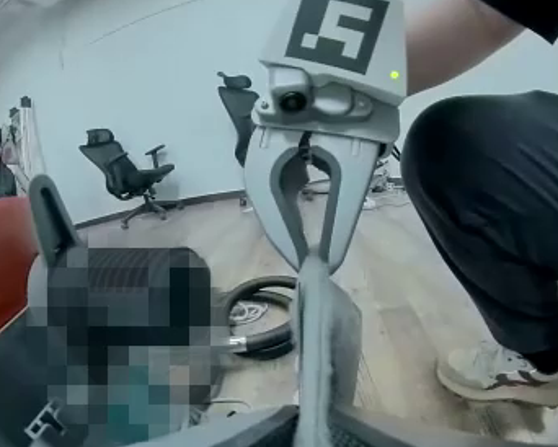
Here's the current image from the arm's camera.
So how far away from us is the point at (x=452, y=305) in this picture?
~1.9 feet

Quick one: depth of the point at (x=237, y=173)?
~9.0 feet

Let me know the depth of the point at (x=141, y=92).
~8.4 feet

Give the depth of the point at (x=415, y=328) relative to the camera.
~1.8 feet

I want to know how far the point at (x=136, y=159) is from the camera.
~9.1 feet

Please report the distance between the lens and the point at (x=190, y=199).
~9.4 feet

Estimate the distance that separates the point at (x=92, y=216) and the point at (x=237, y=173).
~7.0 feet

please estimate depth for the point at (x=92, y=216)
~10.0 feet

